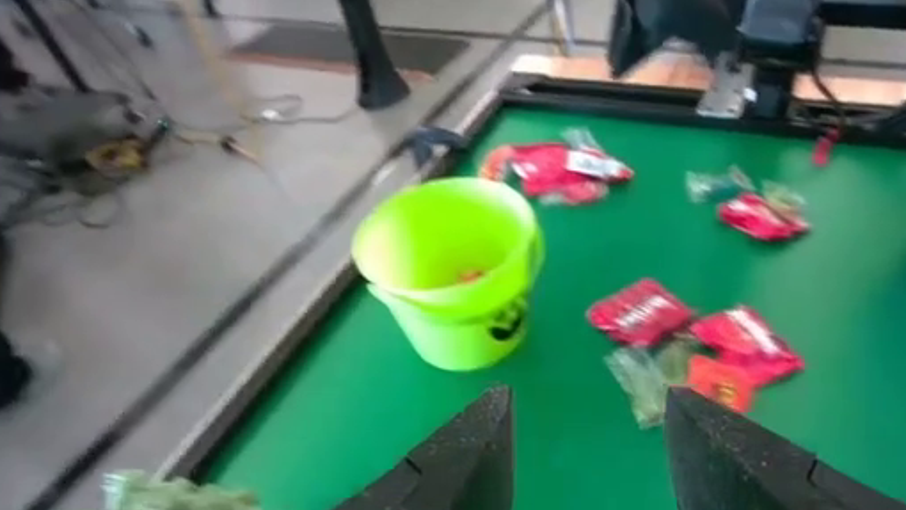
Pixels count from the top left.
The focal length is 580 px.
Prompt: When the red candy packet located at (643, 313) is the comparison point, does the pale greenish crinkly-wrapped sweet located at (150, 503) sit closer to the camera or farther from it?
Response: closer

Prompt: Please say whether the pale greenish crinkly-wrapped sweet appears left or right of the red candy packet in the photo.
Response: left

Prompt: relative to the pale greenish crinkly-wrapped sweet, is the red candy packet down or up in the photo
Response: up

